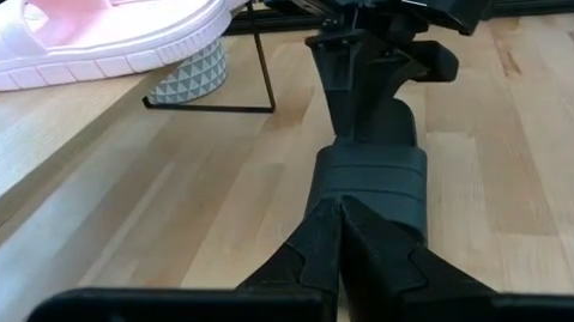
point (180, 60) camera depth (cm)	28.9
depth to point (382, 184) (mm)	283
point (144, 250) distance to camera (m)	0.341
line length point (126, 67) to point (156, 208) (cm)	15.5
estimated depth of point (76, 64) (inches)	11.0
